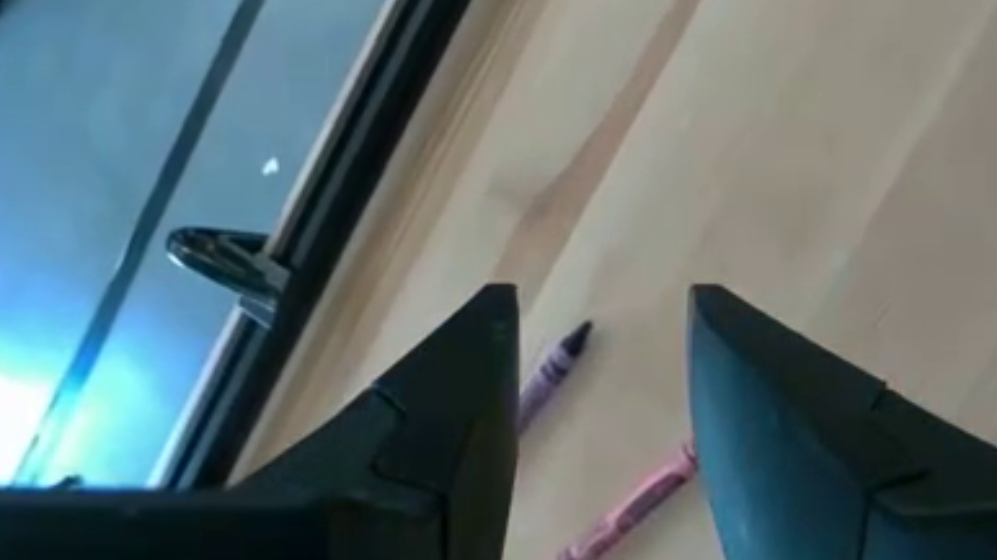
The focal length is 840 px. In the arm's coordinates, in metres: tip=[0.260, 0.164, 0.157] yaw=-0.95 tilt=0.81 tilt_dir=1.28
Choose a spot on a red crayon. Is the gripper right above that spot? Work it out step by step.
Red crayon: pixel (675, 473)
Going straight down, the gripper lands at: (883, 367)
Gap right in the image: about -0.066 m
Gap up in the image: about -0.032 m
Image right, in the arm's axes = (cos(yaw), sin(yaw)) = (cos(-0.95), sin(-0.95)) = (0.582, -0.813)
Image up, in the arm's axes = (-sin(yaw), cos(yaw)) = (0.813, 0.582)
Move = gap right * image right + gap up * image up = -0.066 * (0.582, -0.813) + (-0.032) * (0.813, 0.582) = (-0.064, 0.035) m
New position = tip + move = (0.260, 0.164) + (-0.064, 0.035) = (0.196, 0.199) m
Length of the move = sqrt((-0.064)^2 + 0.035^2) = 0.073 m
Lined up (within 0.02 m)? 0.073 >= 0.02, so no
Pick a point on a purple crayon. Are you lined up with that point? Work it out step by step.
Purple crayon: pixel (556, 367)
Going straight down, the gripper lands at: (883, 367)
Gap right in the image: about -0.109 m
Gap up in the image: about 0.003 m
Image right, in the arm's axes = (cos(yaw), sin(yaw)) = (cos(-0.95), sin(-0.95)) = (0.582, -0.813)
Image up, in the arm's axes = (-sin(yaw), cos(yaw)) = (0.813, 0.582)
Move = gap right * image right + gap up * image up = -0.109 * (0.582, -0.813) + 0.003 * (0.813, 0.582) = (-0.061, 0.090) m
New position = tip + move = (0.260, 0.164) + (-0.061, 0.090) = (0.199, 0.254) m
Length of the move = sqrt((-0.061)^2 + 0.090^2) = 0.109 m
Lined up (within 0.02 m)? 0.109 >= 0.02, so no
